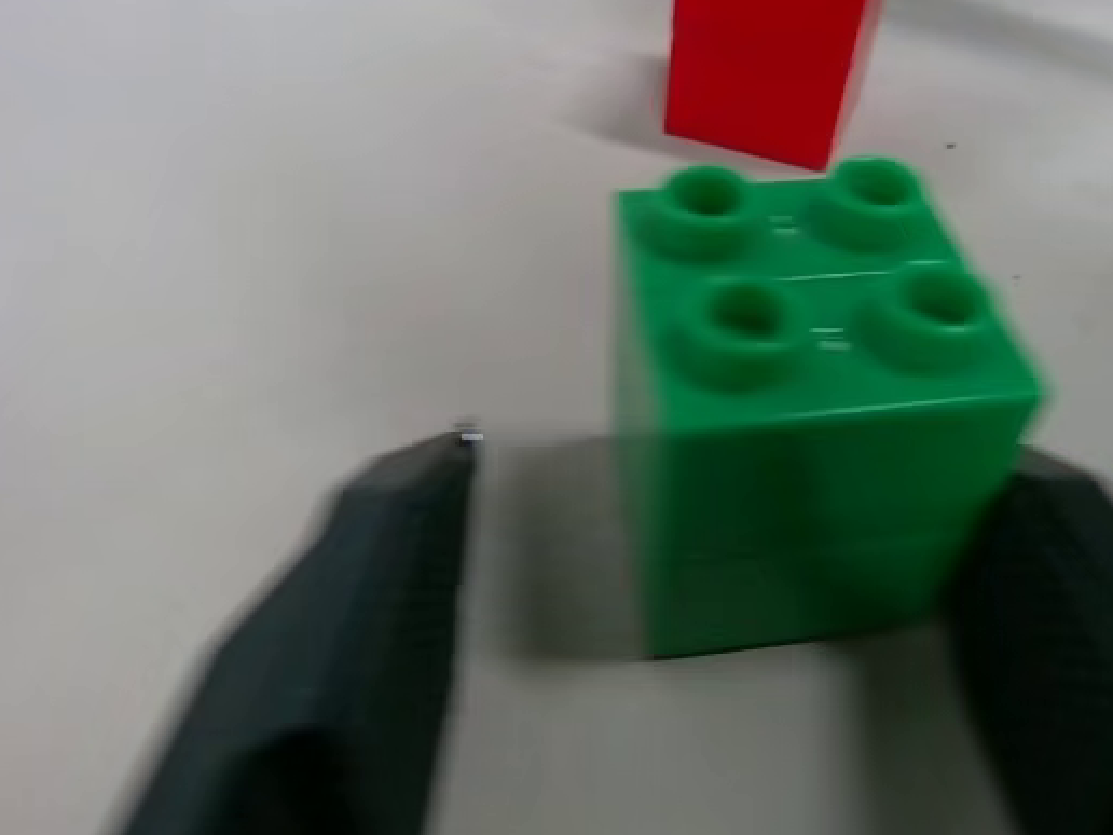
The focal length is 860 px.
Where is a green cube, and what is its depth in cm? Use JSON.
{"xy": [827, 391], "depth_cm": 7.2}
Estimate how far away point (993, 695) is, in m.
0.083
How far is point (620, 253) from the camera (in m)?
0.091
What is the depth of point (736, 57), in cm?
14.8
